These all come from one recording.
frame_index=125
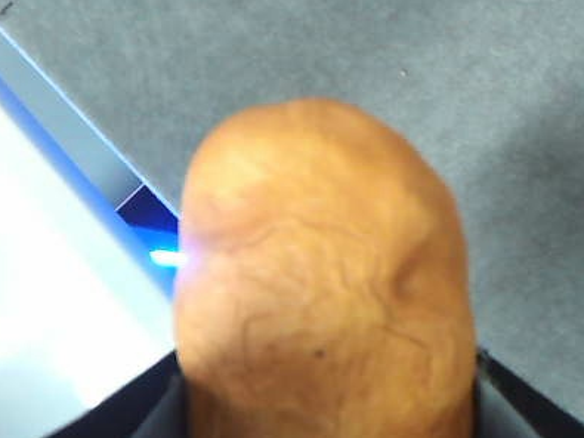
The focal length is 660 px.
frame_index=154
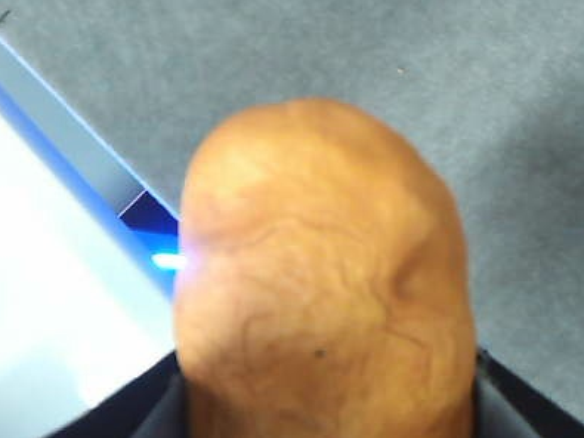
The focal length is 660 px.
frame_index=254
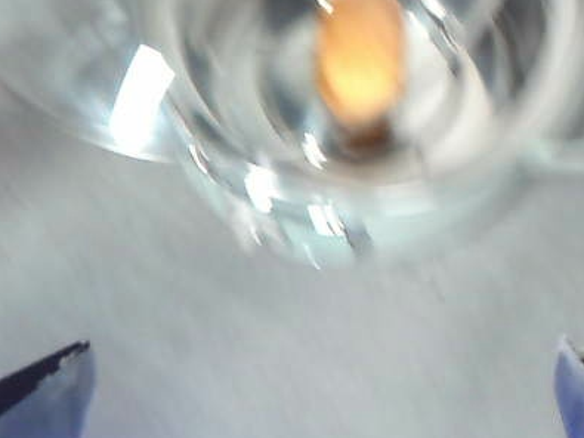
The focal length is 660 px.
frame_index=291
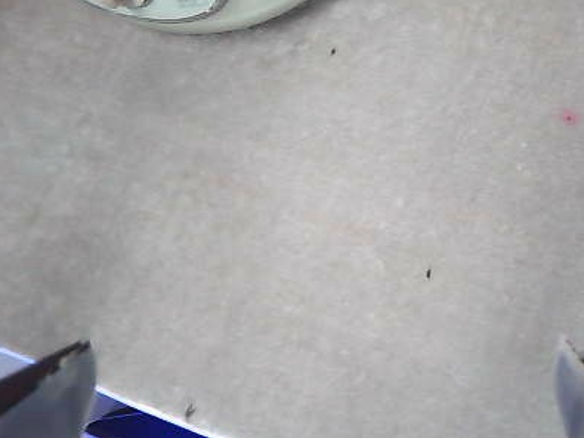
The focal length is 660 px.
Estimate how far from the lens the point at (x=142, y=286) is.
about 42.5 centimetres
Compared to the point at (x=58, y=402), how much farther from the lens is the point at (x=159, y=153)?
about 33.8 centimetres
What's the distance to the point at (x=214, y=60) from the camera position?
about 46.6 centimetres
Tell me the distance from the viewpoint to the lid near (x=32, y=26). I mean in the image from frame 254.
about 51.8 centimetres
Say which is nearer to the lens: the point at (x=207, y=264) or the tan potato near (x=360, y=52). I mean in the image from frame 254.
the tan potato near (x=360, y=52)
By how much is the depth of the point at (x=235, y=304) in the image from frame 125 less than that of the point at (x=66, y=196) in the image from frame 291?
35.1 centimetres
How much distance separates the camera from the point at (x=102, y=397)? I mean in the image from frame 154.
about 29.4 centimetres
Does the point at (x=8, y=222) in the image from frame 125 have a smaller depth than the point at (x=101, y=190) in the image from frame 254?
yes
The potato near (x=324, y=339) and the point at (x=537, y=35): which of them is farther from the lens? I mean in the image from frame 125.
the point at (x=537, y=35)
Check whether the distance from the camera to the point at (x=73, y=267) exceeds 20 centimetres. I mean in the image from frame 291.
yes
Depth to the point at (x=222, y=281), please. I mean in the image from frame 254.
about 45.8 centimetres
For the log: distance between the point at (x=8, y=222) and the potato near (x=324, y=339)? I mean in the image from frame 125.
about 24.1 centimetres
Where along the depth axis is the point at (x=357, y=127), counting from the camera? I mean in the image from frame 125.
about 11.0 centimetres
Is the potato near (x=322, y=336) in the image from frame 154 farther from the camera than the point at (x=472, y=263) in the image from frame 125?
no
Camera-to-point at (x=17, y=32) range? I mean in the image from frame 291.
about 49.7 centimetres
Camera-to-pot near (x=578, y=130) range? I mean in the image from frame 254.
about 46.4 centimetres
